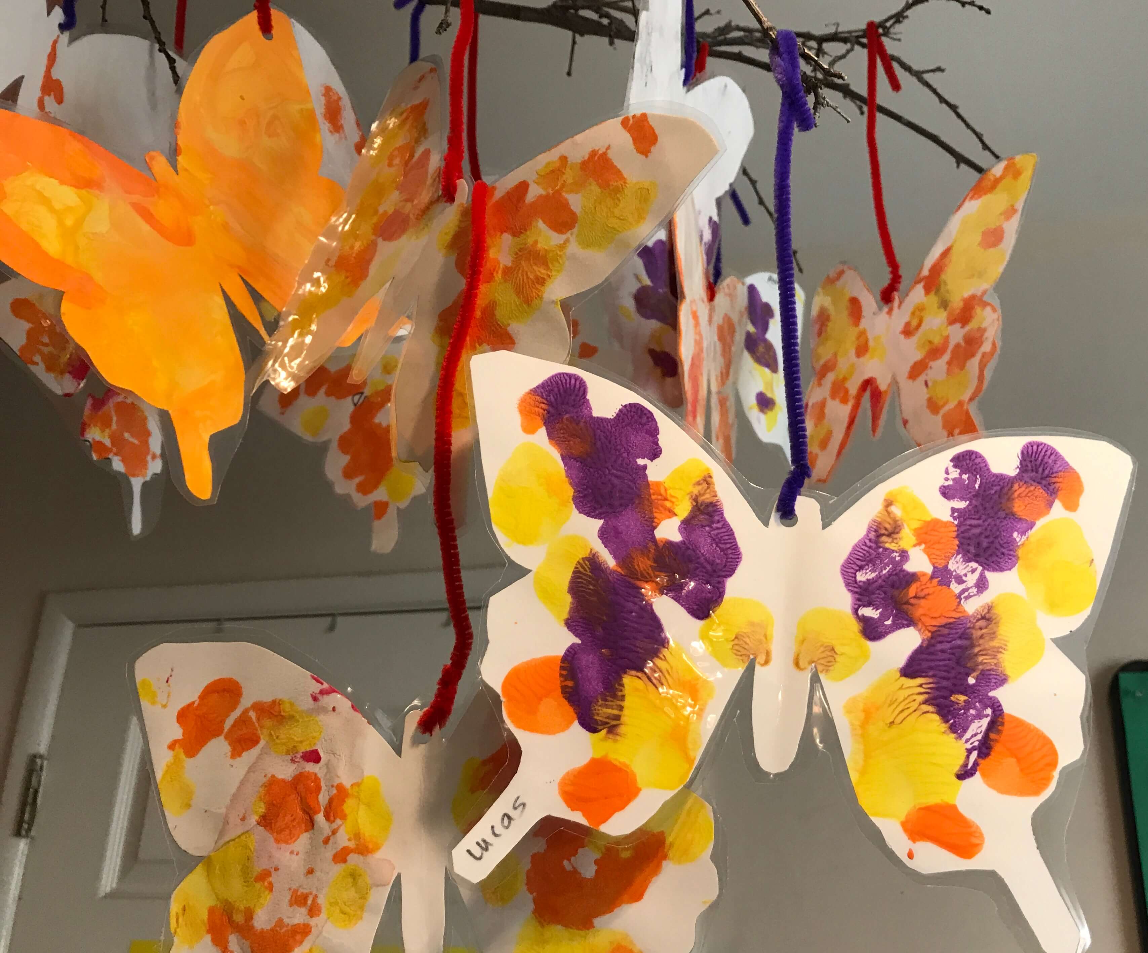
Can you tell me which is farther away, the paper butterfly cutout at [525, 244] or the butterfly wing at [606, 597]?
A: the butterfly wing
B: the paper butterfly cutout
B
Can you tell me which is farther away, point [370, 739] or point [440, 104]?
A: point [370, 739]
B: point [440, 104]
B
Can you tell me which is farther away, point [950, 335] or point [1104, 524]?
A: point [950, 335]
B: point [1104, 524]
A
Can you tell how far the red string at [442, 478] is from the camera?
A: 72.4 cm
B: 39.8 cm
B
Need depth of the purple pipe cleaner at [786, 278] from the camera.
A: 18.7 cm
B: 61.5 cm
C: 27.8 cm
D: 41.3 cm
D
